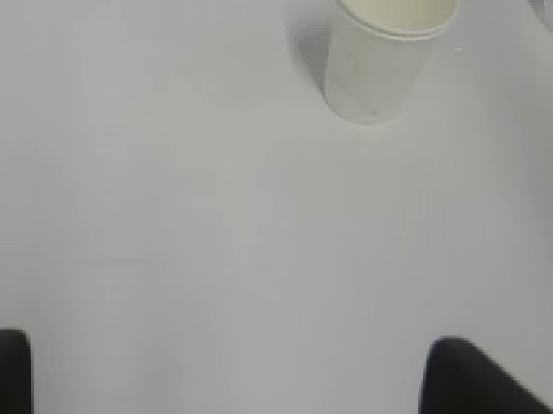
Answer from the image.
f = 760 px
- Check whether the end effector's approach axis comes within 5 cm of the cup. Reply YES or NO.
- NO
- Along the approach axis only, how far from the fingertips to the cup? Use a full sentence.
- To be level with the cup, the gripper must still advance 36.8 cm.
